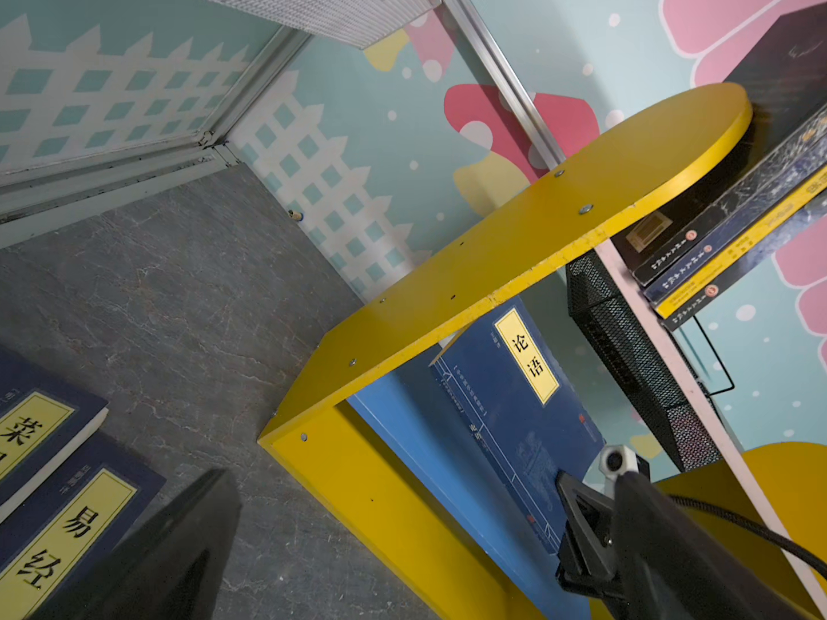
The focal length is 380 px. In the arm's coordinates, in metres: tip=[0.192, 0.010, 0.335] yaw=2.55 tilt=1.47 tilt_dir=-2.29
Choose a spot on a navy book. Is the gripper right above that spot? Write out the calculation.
Navy book: pixel (80, 511)
Where the gripper would land: below the image
Error right in the image ~ -0.004 m
Error up in the image ~ 0.088 m
Image right, in the arm's axes = (cos(yaw), sin(yaw)) = (cos(2.55), sin(2.55)) = (-0.830, 0.558)
Image up, in the arm's axes = (-sin(yaw), cos(yaw)) = (-0.558, -0.830)
Move = error right * image right + error up * image up = -0.004 * (-0.830, 0.558) + 0.088 * (-0.558, -0.830) = (-0.046, -0.075) m
Goal = tip + move = (0.192, 0.010) + (-0.046, -0.075) = (0.146, -0.065) m
Length of the move = sqrt((-0.046)**2 + (-0.075)**2) = 0.088 m
Lined up (within 0.02 m)? 0.088 >= 0.02, so no
